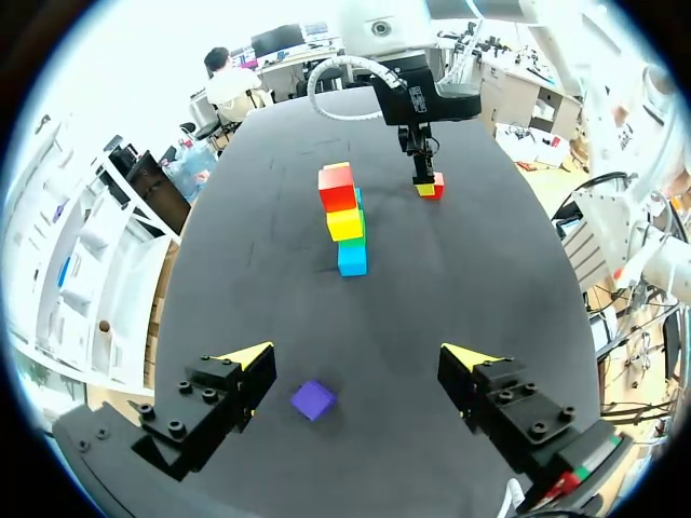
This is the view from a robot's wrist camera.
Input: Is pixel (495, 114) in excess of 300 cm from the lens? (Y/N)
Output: N.
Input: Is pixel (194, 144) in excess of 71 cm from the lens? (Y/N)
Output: Y.
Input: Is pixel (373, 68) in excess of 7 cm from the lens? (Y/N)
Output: Y.
